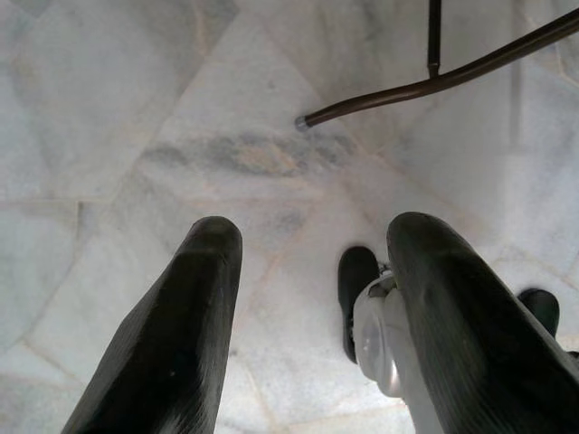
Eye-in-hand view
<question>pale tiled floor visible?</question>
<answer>Yes</answer>
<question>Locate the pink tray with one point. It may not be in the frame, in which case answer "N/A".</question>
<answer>N/A</answer>
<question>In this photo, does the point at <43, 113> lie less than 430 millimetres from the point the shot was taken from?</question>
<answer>No</answer>
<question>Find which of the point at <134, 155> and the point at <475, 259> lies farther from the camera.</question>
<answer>The point at <134, 155></answer>
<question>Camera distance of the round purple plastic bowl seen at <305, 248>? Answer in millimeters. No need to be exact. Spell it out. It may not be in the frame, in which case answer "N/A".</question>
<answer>N/A</answer>
